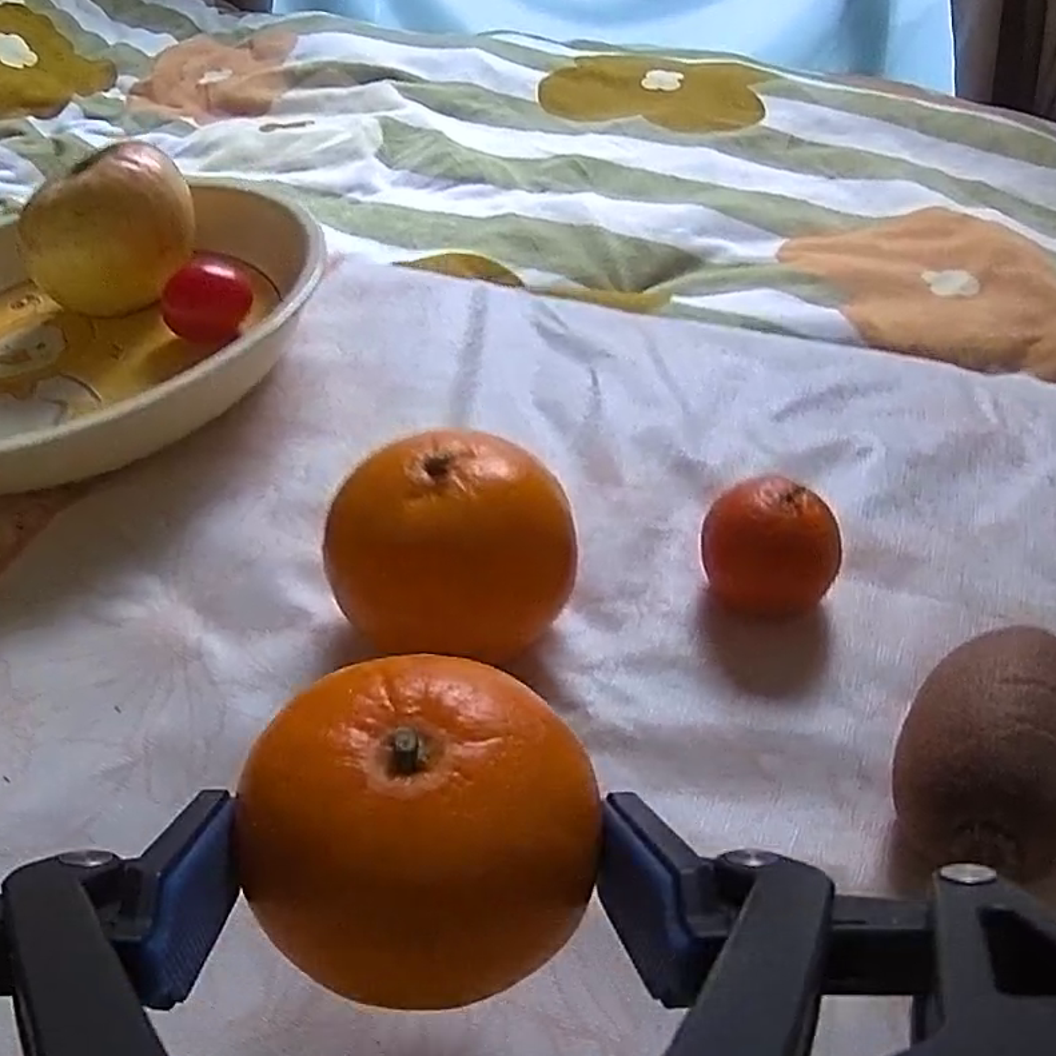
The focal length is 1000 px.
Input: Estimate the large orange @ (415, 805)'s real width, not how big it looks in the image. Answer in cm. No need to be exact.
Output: 5 cm.
